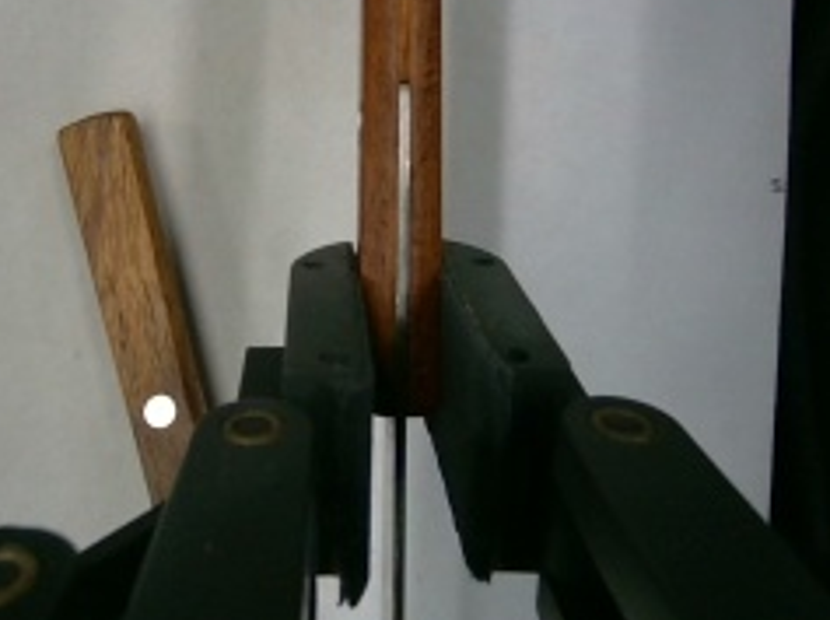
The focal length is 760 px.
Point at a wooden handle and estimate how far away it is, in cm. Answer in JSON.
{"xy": [131, 260], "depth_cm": 14.8}
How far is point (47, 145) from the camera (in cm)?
16.2
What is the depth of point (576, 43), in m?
0.161
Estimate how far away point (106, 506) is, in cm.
15.4
